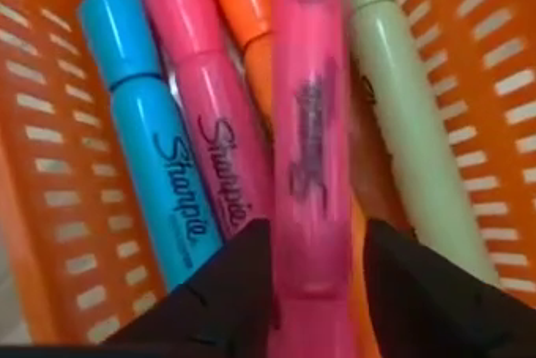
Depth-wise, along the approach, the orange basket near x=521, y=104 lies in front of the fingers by 20 mm.
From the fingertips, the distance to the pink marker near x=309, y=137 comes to 25 mm.
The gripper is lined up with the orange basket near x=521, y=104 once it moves 48 mm right and 26 mm up.
